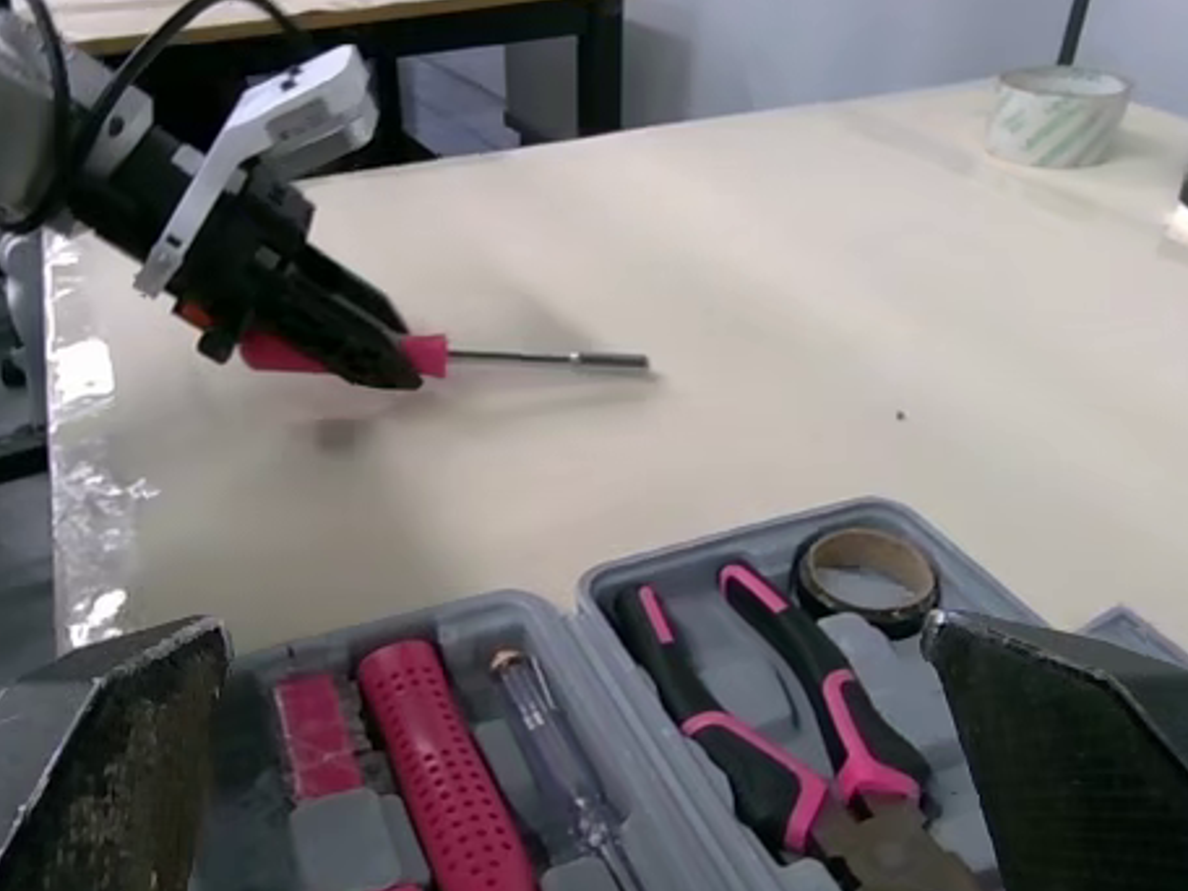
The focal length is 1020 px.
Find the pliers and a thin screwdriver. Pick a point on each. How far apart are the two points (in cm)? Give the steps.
Pliers: at (858, 819), depth ≈ 24.2 cm
Thin screwdriver: at (551, 749), depth ≈ 26.3 cm
Offset across the image ≈ 7.3 cm
Depth offset = 26.3 - 24.2 = 2.1 cm
Distance = √(offset across the image² + depth offset²) = √(7.3² + 2.1²) = 7.6 cm
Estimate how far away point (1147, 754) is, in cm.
6.8
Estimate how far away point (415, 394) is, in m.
0.434
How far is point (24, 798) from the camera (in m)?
0.061
